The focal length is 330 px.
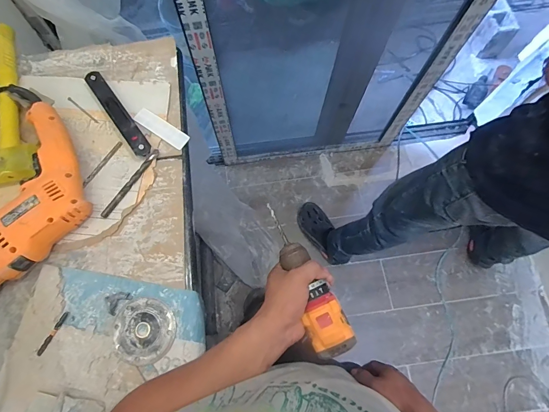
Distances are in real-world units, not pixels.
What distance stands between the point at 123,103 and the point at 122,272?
0.280 m

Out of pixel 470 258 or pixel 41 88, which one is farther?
pixel 470 258

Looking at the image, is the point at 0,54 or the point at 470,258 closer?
the point at 0,54

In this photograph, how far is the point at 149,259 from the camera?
0.463 m

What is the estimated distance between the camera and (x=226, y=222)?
50.13 inches

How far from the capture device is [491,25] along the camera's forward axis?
67.87 inches

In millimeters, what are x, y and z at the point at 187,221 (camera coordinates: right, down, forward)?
(-133, 23, 488)

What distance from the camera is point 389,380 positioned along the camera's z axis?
54.6 centimetres

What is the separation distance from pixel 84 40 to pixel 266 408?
0.721 metres

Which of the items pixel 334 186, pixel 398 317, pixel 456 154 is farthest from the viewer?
pixel 334 186

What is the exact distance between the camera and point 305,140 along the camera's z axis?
58.19 inches

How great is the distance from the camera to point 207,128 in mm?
1554

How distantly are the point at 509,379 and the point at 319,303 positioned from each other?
1247mm

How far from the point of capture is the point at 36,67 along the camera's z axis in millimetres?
550

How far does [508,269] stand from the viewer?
4.466ft

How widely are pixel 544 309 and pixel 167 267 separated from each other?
1493mm

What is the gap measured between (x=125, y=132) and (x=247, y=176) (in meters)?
0.953

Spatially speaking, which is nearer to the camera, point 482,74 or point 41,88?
point 41,88

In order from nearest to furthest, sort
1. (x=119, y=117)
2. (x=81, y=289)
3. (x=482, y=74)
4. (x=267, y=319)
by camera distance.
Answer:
1. (x=267, y=319)
2. (x=81, y=289)
3. (x=119, y=117)
4. (x=482, y=74)

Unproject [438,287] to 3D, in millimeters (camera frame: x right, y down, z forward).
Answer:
(639, 319, 1330)

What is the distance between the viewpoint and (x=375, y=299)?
1.315 m

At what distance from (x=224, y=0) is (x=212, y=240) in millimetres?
1280

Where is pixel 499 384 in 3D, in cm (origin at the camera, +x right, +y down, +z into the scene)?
(81.0, 64.5, 123.7)
